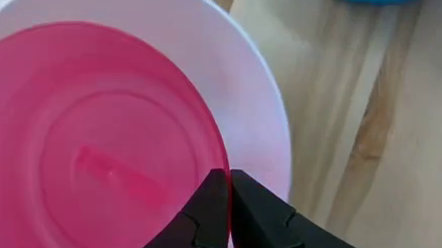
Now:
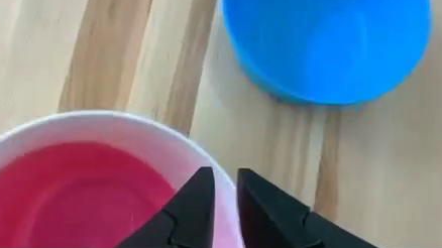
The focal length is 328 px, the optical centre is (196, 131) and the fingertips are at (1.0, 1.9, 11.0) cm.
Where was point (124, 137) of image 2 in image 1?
[146, 12]
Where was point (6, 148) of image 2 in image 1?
[15, 18]
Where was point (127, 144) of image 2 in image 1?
[149, 25]
